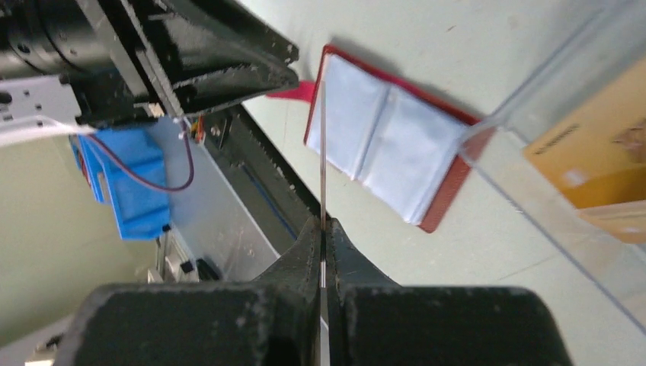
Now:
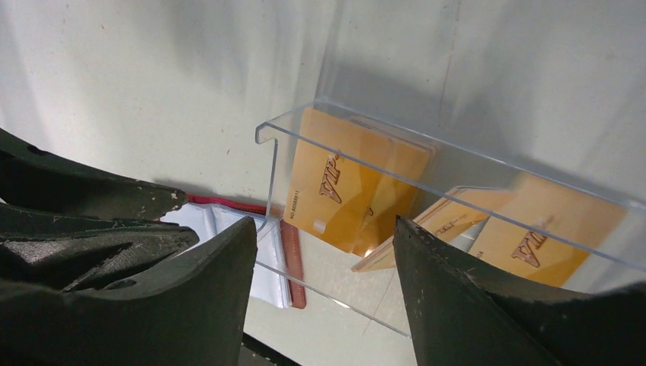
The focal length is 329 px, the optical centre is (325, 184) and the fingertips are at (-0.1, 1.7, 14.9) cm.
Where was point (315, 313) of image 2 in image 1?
[439, 242]
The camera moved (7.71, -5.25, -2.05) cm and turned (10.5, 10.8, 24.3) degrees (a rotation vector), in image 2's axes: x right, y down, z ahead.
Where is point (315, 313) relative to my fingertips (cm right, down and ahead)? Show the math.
Match in image 1: (439, 242)
Lens distortion: small
Without the rotation = (439, 242) rotated by (-10.5, -10.8, -24.3) degrees = (403, 261)
Disparity in x = 403 − 315 = 88 px
Pixels from centre = 403 − 325 = 78 px
Depth = (focal length × move right − pixels from centre × move ahead) / disparity = (329 × 7.71 − 78 × (-2.05)) / 88 = (2536.59 − (-159.9)) / 88 = 2696.49 / 88 = 30.6 cm
Right of the camera = (x − centre x) × depth / focal length = (315 − 325) × 30.6 / 329 = -0.9 cm
Down from the camera = (y − centre y) × depth / focal length = (313 − 184) × 30.6 / 329 = 12.0 cm
From the fingertips = (right, down, depth) − fingertips = (-0.9, 12.0, 30.6) − (-0.1, 1.7, 14.9) = (-0.8, 10.3, 15.7) cm
Between the fingers? no
